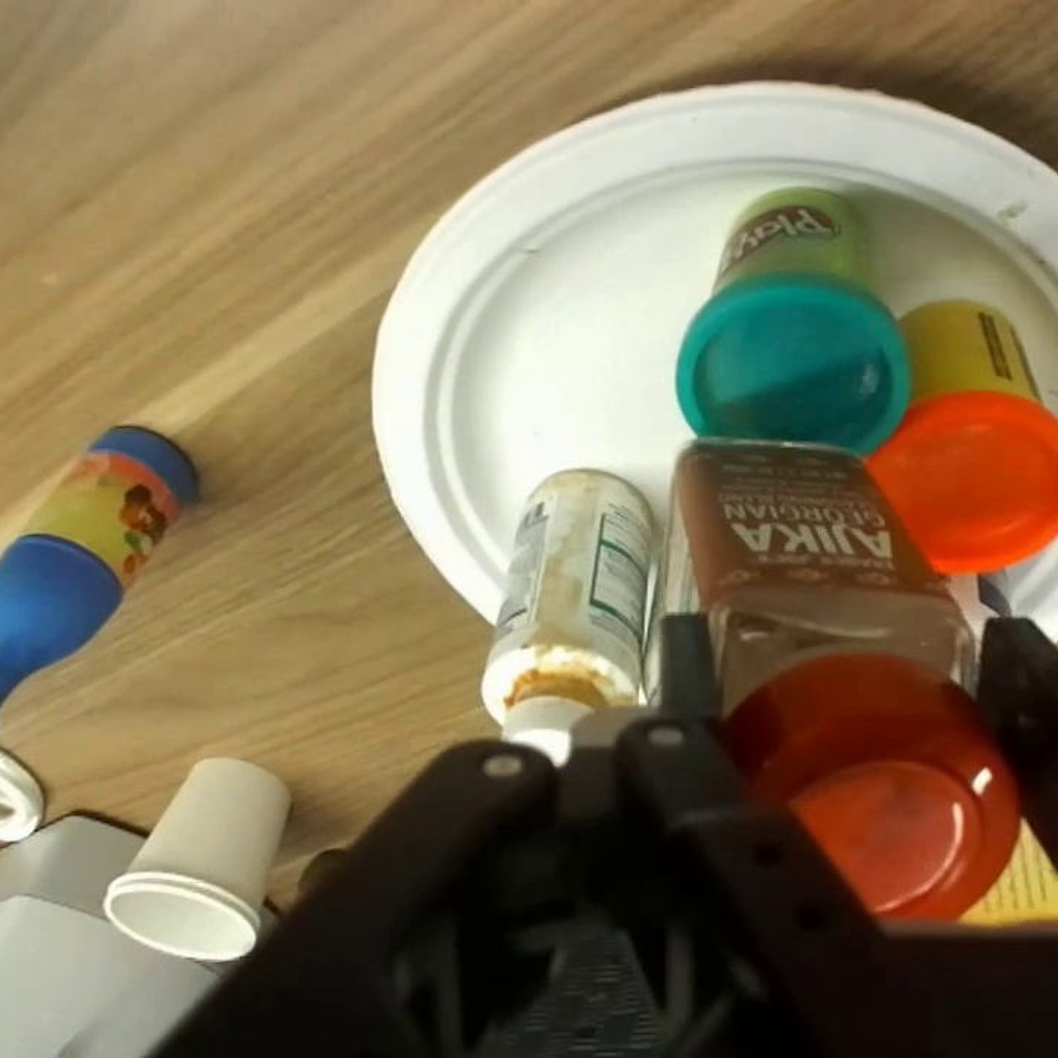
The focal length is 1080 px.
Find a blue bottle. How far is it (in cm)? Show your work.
Location: (66, 567)
Endpoints: (3, 555), (98, 629)
Apparent size = √((98 − 3)² + (629 − 555)²) = 120 px
Real size ≈ 3.2 cm
Depth = focal length × real size ÷ apparent size = 1080 × 3.2 ÷ 120 = 28.8 cm
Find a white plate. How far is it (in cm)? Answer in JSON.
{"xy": [563, 269], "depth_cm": 27.9}
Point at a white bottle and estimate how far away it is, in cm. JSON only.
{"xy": [563, 673], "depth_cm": 27.6}
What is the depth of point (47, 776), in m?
0.500
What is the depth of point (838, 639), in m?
0.162
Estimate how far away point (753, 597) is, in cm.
16.7
